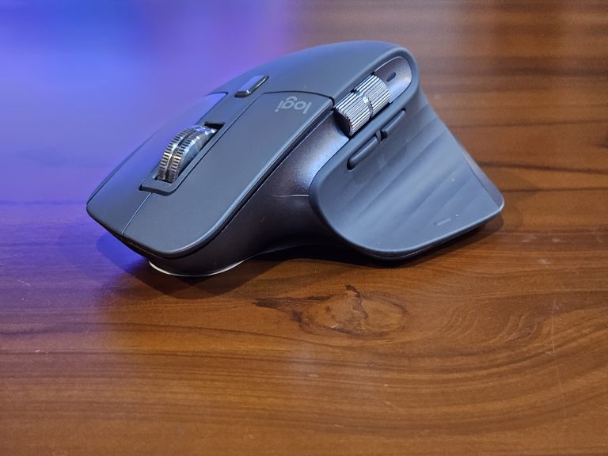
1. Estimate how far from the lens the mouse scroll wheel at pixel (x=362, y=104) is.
30.0 cm
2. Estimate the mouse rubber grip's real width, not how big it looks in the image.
5.0 cm
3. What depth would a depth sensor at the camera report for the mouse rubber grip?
31.0 cm
